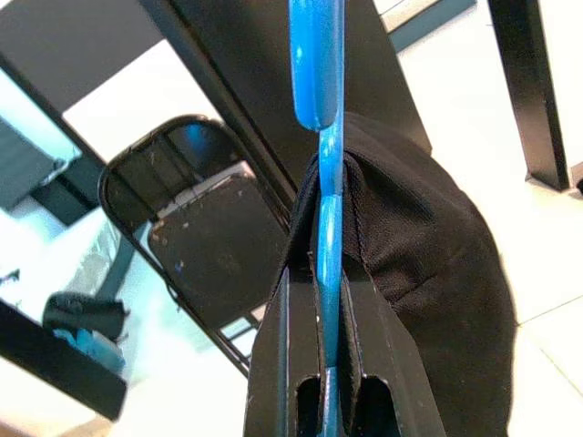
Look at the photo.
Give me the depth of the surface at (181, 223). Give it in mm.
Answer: The depth of the surface at (181, 223) is 996 millimeters.
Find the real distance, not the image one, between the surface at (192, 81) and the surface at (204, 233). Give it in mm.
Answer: The segment joining the surface at (192, 81) and the surface at (204, 233) has a length of 392 millimeters.
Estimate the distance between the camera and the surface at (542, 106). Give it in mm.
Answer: From the viewpoint of this photo, the surface at (542, 106) is 1001 millimeters away.
